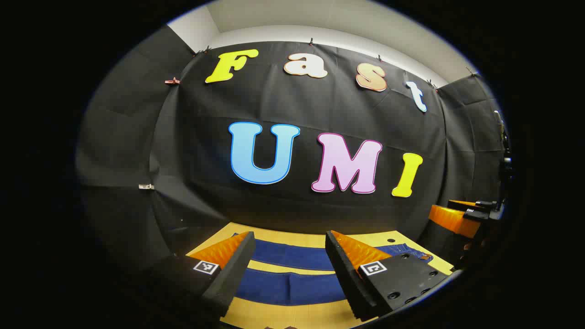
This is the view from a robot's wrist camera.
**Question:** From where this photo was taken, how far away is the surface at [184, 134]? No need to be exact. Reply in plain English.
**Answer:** 724 mm, roughly.

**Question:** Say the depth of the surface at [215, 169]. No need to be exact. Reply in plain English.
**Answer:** That's 734 mm.

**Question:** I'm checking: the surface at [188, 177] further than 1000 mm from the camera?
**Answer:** No

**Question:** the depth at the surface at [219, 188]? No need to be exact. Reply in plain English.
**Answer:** Maybe 745 mm.

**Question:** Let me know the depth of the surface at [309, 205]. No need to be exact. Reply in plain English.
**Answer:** The camera is 754 mm from the surface at [309, 205].

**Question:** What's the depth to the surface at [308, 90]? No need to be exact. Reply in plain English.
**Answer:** It's about 744 mm away.

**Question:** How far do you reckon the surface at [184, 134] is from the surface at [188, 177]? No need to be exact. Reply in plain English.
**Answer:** ~317 mm

